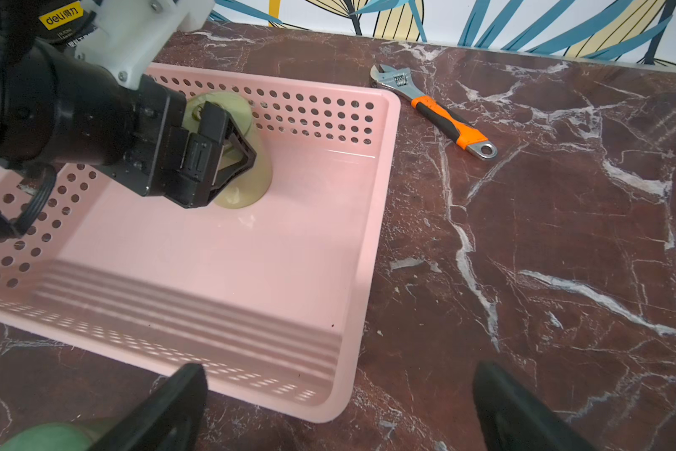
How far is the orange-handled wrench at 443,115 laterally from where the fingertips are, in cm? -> 12.8 right
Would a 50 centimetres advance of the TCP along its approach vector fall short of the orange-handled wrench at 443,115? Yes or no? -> no
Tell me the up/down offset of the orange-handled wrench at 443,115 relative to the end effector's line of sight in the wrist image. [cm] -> 3.4 up
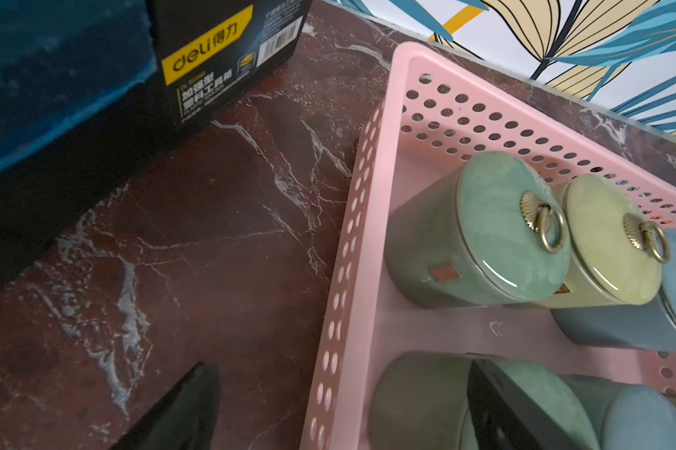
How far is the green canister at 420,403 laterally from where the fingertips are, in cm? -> 3.9 right
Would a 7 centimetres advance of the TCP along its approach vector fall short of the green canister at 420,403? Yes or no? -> no
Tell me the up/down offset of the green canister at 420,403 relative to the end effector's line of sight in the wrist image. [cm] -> 7.1 down
